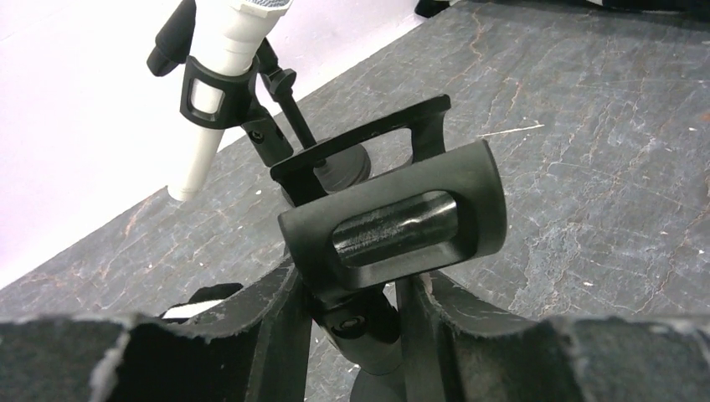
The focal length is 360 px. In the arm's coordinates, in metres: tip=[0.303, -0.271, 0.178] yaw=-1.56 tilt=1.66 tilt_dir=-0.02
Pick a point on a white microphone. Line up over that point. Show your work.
White microphone: at (235, 23)
Where the gripper would land: (429, 379)
Offset right in the picture ~ -0.040 m
Offset up in the picture ~ 0.099 m
Picture right, in the arm's axes = (cos(yaw), sin(yaw)) = (cos(-1.56), sin(-1.56)) = (0.011, -1.000)
Picture up, in the arm's axes = (-sin(yaw), cos(yaw)) = (1.000, 0.011)
Move = offset right * picture right + offset up * picture up = -0.040 * (0.011, -1.000) + 0.099 * (1.000, 0.011) = (0.099, 0.041) m
Goal = tip + move = (0.303, -0.271) + (0.099, 0.041) = (0.402, -0.230) m
Length of the move = sqrt(0.099**2 + 0.041**2) = 0.107 m
Lined up before moving (within 0.02 m)? 0.107 >= 0.02, so no
